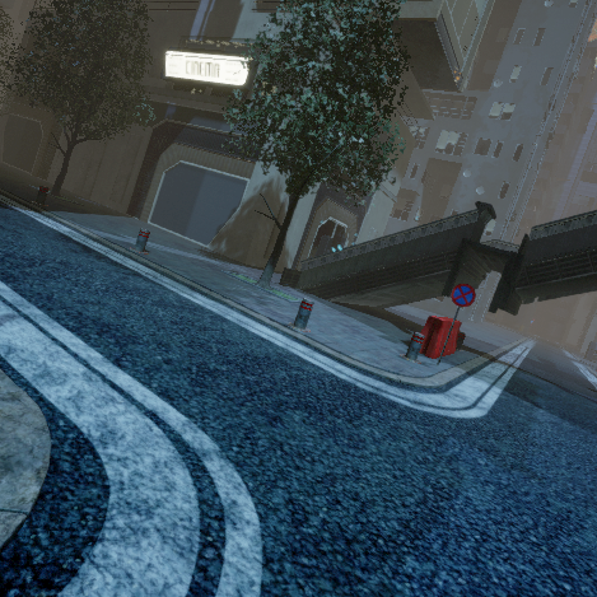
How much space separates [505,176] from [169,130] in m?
24.3

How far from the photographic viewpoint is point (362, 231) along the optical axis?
23381mm

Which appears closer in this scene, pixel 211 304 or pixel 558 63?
pixel 211 304

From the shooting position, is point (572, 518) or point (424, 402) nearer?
point (572, 518)

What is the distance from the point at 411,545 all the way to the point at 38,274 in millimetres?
5533

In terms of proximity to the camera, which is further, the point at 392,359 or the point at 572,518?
the point at 392,359

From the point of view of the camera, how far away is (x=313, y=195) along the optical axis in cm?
1832

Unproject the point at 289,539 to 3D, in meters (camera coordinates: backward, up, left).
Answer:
(-2.32, -1.31, 0.04)

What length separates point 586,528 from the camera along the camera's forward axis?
354 cm

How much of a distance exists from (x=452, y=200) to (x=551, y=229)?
23.1 metres

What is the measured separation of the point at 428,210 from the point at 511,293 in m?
29.0

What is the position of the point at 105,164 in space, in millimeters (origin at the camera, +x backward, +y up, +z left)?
(-21660, 7002, 9952)

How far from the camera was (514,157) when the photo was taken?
29430mm

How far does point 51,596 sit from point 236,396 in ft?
7.48

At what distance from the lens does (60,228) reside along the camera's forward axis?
10.0 m

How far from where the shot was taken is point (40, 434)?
249 centimetres

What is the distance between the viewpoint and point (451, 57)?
60.6 ft

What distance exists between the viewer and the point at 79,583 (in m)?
1.75

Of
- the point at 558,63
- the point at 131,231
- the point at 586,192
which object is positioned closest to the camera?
the point at 131,231

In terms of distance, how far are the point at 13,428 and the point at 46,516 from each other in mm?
689

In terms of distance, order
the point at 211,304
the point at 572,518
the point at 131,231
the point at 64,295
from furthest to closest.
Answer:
the point at 131,231 → the point at 211,304 → the point at 64,295 → the point at 572,518

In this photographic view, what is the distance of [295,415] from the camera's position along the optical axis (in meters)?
3.93

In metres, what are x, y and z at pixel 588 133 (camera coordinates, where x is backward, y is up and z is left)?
(-56.56, 24.86, -43.63)
